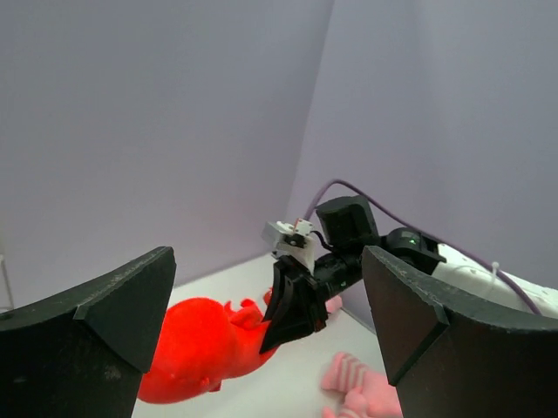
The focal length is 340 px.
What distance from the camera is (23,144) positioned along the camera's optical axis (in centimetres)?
58.3

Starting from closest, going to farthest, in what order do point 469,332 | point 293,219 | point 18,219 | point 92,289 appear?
point 469,332 < point 92,289 < point 18,219 < point 293,219

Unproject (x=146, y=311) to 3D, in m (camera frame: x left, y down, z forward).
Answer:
(0.047, 0.034, 0.119)

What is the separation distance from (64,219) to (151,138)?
0.242 m

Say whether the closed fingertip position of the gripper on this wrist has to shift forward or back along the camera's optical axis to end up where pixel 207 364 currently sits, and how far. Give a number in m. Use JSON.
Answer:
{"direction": "forward", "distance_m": 0.215}

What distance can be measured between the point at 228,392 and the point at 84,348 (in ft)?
2.429

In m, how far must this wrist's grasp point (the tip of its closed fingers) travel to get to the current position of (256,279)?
0.963

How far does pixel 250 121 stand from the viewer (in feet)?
2.956

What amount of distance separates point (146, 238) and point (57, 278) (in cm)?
20.6

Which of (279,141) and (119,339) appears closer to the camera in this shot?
(119,339)

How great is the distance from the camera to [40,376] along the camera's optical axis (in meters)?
0.068

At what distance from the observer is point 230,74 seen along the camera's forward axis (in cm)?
79.4

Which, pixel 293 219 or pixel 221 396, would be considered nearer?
pixel 221 396

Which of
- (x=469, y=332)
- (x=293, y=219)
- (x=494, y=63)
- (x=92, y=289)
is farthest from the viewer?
(x=293, y=219)

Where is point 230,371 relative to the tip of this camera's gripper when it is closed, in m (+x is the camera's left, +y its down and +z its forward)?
(0.055, 0.172, 0.255)

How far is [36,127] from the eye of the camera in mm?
583

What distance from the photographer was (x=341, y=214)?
0.453 meters

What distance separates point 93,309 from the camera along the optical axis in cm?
8.6

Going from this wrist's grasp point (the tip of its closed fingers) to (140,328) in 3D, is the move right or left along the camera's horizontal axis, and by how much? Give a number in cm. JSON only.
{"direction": "left", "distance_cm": 4.1}

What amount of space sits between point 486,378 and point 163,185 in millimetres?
820

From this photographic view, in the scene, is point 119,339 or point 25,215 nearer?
point 119,339

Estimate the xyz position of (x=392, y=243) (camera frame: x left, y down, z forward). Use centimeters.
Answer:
(-15.0, 4.0, 45.8)

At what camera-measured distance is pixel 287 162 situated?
1080 millimetres

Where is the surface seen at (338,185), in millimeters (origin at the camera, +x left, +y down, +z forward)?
(-171, -84, 1025)

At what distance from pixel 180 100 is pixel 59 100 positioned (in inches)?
9.13

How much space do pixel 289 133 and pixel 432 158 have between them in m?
0.415

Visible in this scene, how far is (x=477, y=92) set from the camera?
0.714 metres
